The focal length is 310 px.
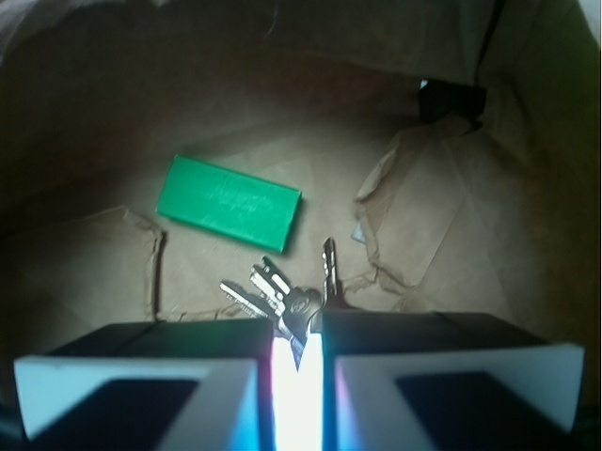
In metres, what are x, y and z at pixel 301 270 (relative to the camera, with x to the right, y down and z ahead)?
(0.007, 0.019, 0.145)

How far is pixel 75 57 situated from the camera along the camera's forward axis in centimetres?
9.6

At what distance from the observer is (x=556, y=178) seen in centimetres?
10.8

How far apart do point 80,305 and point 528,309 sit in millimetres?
204

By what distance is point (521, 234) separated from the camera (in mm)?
130

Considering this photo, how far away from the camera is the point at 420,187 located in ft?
0.477

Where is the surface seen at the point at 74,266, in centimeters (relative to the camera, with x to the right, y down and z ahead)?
(-10.3, 1.8, 14.6)

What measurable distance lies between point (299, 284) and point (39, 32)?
0.128 meters

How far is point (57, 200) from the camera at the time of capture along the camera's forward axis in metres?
0.149

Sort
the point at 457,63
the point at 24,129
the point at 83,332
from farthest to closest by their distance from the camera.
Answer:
the point at 83,332, the point at 24,129, the point at 457,63

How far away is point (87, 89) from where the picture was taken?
114mm

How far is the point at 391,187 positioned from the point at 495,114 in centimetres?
5.3

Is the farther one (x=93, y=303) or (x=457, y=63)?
(x=93, y=303)

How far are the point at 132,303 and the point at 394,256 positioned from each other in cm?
12.3

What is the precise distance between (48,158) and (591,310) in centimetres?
23.5

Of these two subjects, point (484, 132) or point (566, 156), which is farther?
point (484, 132)

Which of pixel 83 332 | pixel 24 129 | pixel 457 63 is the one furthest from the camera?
pixel 83 332

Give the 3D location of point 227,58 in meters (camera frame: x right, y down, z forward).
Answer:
(-0.024, -0.070, 0.124)

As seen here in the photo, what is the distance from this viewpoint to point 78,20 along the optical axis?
0.258ft

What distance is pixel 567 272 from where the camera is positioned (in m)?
0.114

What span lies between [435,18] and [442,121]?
8.0 cm

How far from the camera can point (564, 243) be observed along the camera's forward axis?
11.4 cm

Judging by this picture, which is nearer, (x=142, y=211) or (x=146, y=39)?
(x=146, y=39)
